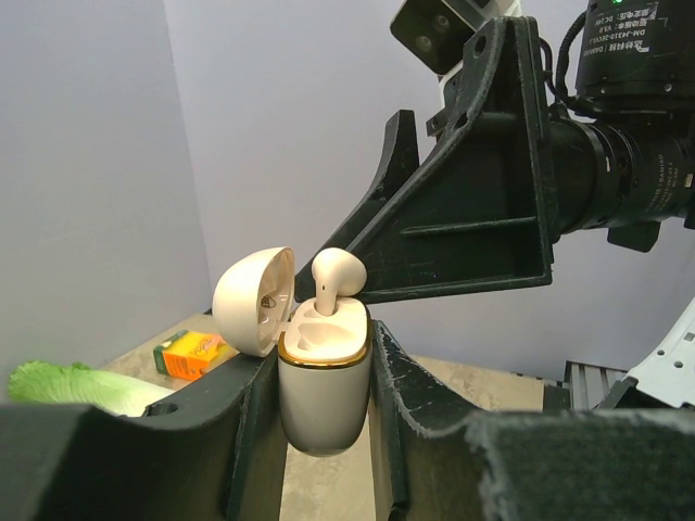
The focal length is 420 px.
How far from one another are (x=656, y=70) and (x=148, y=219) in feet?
2.599

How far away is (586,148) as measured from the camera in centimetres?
19.4

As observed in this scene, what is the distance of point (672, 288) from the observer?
1.911ft

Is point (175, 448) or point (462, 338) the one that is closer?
point (175, 448)

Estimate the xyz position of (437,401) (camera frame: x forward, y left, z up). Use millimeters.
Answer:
(81, -16, -26)

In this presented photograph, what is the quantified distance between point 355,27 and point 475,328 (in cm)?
52.2

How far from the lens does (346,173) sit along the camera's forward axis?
73.1 centimetres

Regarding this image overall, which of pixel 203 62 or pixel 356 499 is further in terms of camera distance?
pixel 203 62

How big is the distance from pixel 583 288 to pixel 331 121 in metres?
0.479

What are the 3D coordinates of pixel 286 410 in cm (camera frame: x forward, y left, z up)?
(10.6, 1.7, -3.7)

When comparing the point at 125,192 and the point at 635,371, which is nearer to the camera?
the point at 635,371

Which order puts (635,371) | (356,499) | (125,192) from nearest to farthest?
1. (635,371)
2. (356,499)
3. (125,192)

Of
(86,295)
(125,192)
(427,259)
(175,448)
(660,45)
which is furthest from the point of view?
(125,192)

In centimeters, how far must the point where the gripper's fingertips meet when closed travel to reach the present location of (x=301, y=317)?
2.7

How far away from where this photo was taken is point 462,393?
62.7cm

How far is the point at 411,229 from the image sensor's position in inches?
6.02

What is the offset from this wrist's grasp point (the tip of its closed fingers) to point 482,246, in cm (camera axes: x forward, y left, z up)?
(1.0, -5.6, 3.1)

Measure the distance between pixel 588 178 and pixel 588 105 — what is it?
49 millimetres

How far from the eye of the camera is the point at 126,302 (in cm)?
76.4

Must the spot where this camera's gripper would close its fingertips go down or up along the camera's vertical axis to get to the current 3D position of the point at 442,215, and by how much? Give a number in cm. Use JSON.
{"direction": "up", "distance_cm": 4.2}

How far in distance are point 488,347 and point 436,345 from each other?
0.091 metres

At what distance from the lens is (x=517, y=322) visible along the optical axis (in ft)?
2.262

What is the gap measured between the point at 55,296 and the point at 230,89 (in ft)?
1.502

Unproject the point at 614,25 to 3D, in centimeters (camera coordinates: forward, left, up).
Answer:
(20.1, -12.5, 11.5)

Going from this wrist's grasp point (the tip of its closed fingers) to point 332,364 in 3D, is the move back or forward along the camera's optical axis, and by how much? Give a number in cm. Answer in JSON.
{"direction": "back", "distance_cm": 4.2}

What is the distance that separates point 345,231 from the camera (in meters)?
0.215

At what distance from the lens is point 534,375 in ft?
2.309
